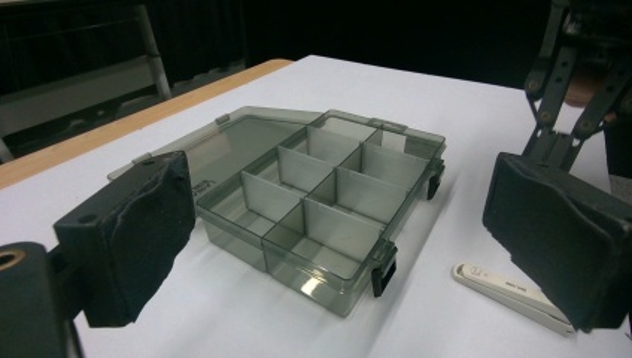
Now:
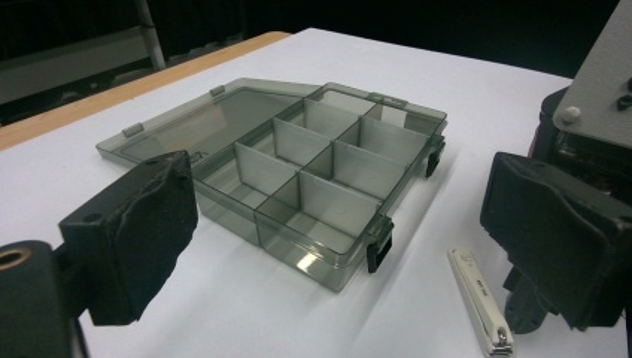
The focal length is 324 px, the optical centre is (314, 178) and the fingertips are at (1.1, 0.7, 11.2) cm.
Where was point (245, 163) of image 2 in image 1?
[250, 190]
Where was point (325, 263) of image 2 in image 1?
[331, 288]
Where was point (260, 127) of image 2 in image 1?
[264, 155]
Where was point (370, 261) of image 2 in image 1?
[375, 285]
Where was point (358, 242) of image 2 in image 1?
[363, 267]
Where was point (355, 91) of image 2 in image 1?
[356, 118]
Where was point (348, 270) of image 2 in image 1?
[353, 295]
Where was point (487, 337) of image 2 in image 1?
out of view
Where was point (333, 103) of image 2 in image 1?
[334, 130]
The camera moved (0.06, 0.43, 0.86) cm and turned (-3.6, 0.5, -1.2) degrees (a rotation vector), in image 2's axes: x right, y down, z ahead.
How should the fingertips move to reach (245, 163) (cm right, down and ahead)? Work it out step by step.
Same point in image 1: (250, 190)
Lens distortion: small
Without the rotation = (250, 190) rotated by (3.6, -0.5, 1.2) degrees = (247, 168)
Parallax in y = 168 - 163 = 5 px, too small to triangulate
Depth ~ 26.1 cm
Right of the camera = (x - centre x) * depth / focal length = (245 - 314) * 26.1 / 324 = -5.6 cm
Down from the camera = (y - centre y) * depth / focal length = (163 - 178) * 26.1 / 324 = -1.2 cm
From the fingertips = (right, down, depth) - fingertips = (-5.6, -1.2, 26.1) - (1.1, 0.7, 11.2) = (-6.7, -1.9, 14.9) cm
Between the fingers? no
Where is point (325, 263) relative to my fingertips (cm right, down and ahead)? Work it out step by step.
Same point in image 1: (331, 288)
Lens distortion: small
Without the rotation = (331, 288) rotated by (3.6, -0.5, 1.2) degrees = (326, 266)
Parallax in y = 266 - 263 = 3 px, too small to triangulate
Depth ~ 18.9 cm
Right of the camera = (x - centre x) * depth / focal length = (325 - 314) * 18.9 / 324 = 0.6 cm
Down from the camera = (y - centre y) * depth / focal length = (263 - 178) * 18.9 / 324 = 5.0 cm
From the fingertips = (right, down, depth) - fingertips = (0.6, 5.0, 18.9) - (1.1, 0.7, 11.2) = (-0.5, 4.3, 7.7) cm
Between the fingers? no
